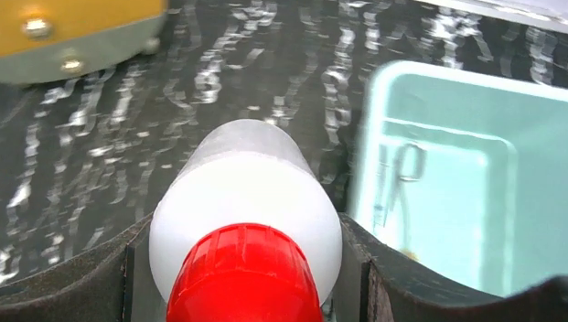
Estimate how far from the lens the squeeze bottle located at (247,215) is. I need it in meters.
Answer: 0.100
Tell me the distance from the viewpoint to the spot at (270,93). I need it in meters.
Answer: 0.494
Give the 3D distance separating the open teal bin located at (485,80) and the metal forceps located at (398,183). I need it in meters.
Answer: 0.161
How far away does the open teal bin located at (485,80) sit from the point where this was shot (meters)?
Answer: 0.362
